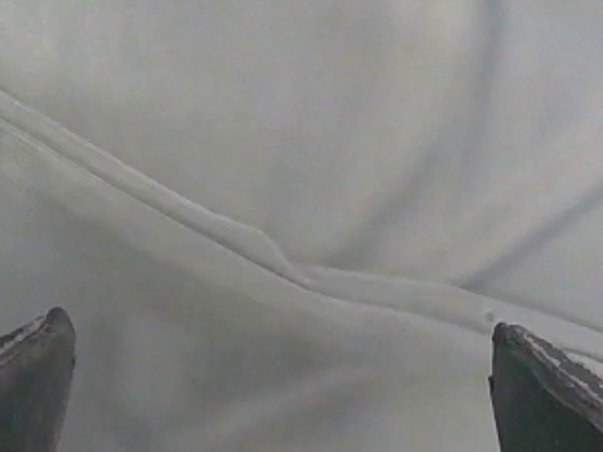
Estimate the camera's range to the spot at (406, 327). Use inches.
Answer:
9.0 inches
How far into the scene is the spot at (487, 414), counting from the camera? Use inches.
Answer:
9.7 inches
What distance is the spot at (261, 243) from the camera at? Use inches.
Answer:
8.2 inches
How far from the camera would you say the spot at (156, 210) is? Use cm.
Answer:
19.7 centimetres
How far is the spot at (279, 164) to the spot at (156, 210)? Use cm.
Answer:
3.5 centimetres
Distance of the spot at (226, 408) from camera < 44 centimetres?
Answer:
Yep
